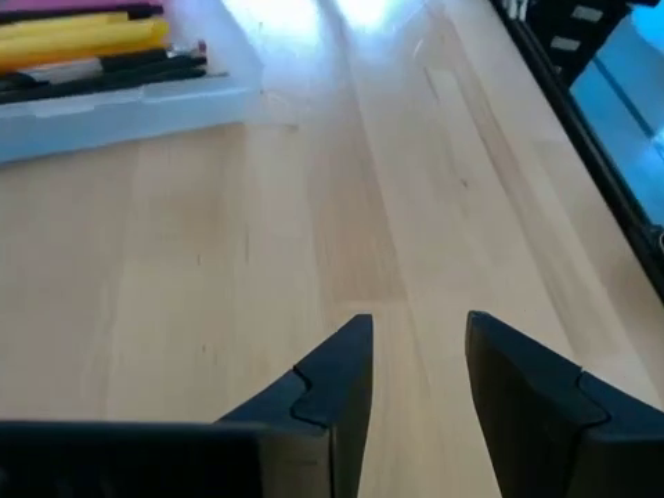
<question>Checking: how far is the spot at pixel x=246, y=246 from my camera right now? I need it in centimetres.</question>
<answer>23.4 cm, roughly.</answer>
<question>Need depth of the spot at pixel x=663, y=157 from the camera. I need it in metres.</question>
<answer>It's about 1.838 m away.</answer>
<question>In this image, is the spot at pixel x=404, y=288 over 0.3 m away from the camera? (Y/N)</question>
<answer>N</answer>
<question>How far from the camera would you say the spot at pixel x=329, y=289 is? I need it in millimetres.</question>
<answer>I'd say 230 mm.</answer>
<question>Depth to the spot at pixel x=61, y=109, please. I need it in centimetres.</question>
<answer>It's 23.2 cm away.</answer>
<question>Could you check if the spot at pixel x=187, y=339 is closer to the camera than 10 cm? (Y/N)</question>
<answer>N</answer>
